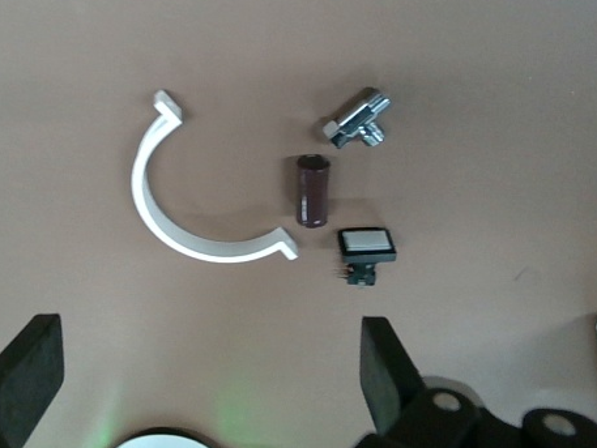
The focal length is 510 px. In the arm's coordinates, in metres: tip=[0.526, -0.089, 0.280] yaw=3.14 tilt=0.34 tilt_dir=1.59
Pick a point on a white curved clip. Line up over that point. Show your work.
White curved clip: pixel (203, 248)
Where the gripper would land: (225, 85)
Gap right in the image ≈ -0.028 m
Gap up in the image ≈ -0.159 m
Image right, in the arm's axes = (cos(yaw), sin(yaw)) = (cos(3.14), sin(3.14)) = (-1.000, 0.002)
Image up, in the arm's axes = (-sin(yaw), cos(yaw)) = (-0.002, -1.000)
Move = gap right · image right + gap up · image up = -0.028 · (-1.000, 0.002) + (-0.159) · (-0.002, -1.000) = (0.028, 0.159) m
New position = tip + move = (0.526, -0.089) + (0.028, 0.159) = (0.554, 0.070) m
Length of the move = √(0.028² + 0.159²) = 0.161 m
Already lined up (within 0.02 m)? 0.161 ≥ 0.02, so no
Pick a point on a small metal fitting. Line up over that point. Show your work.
Small metal fitting: pixel (357, 122)
Where the gripper would land: (225, 85)
Gap right in the image ≈ 0.108 m
Gap up in the image ≈ -0.029 m
Image right, in the arm's axes = (cos(yaw), sin(yaw)) = (cos(3.14), sin(3.14)) = (-1.000, 0.002)
Image up, in the arm's axes = (-sin(yaw), cos(yaw)) = (-0.002, -1.000)
Move = gap right · image right + gap up · image up = 0.108 · (-1.000, 0.002) + (-0.029) · (-0.002, -1.000) = (-0.108, 0.029) m
New position = tip + move = (0.526, -0.089) + (-0.108, 0.029) = (0.418, -0.060) m
Length of the move = √((-0.108)² + 0.029²) = 0.112 m
Already lined up (within 0.02 m)? 0.112 ≥ 0.02, so no
